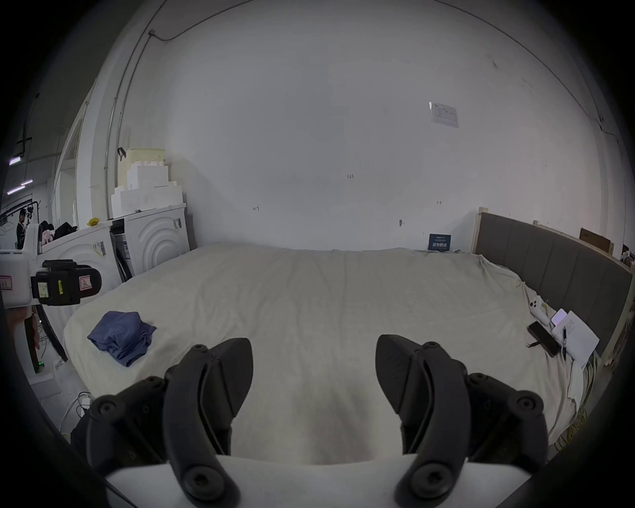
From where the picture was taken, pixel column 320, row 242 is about 125 centimeters away.
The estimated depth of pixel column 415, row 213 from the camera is 111 centimeters.
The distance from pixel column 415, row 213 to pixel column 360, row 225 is 38 centimeters.
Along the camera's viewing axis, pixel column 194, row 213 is 133 centimeters out.
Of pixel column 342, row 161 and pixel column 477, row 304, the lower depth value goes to pixel column 477, row 304.
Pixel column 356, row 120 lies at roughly 98 centimeters from the camera.
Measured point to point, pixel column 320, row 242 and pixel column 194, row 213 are 109 centimeters apart.
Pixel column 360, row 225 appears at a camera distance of 118 centimeters.
